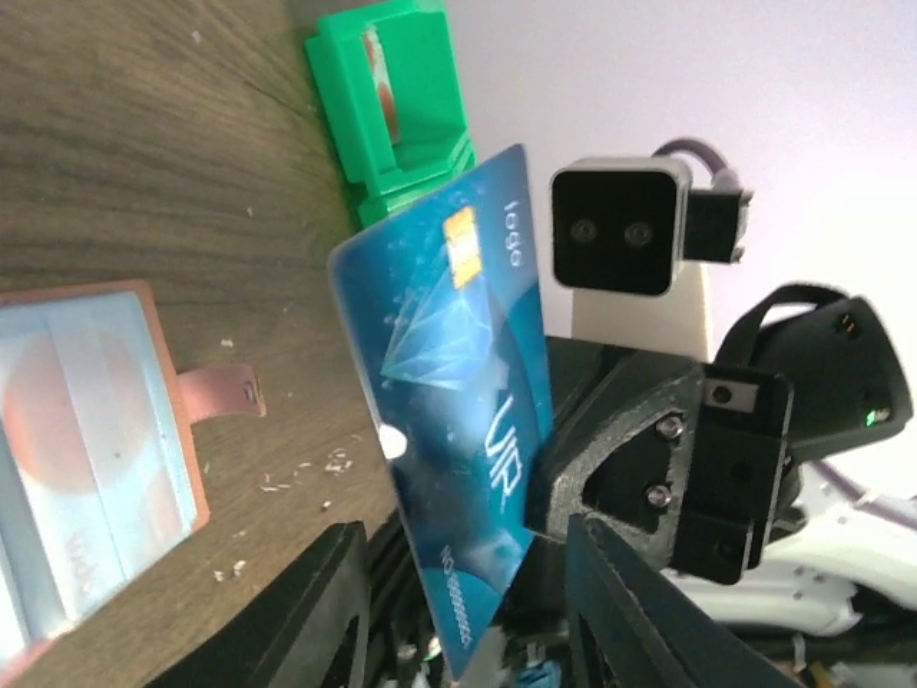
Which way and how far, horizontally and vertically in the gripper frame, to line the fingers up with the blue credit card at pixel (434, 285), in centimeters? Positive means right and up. [-0.5, 4.4]
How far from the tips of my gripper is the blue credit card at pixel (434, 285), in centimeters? 4.5
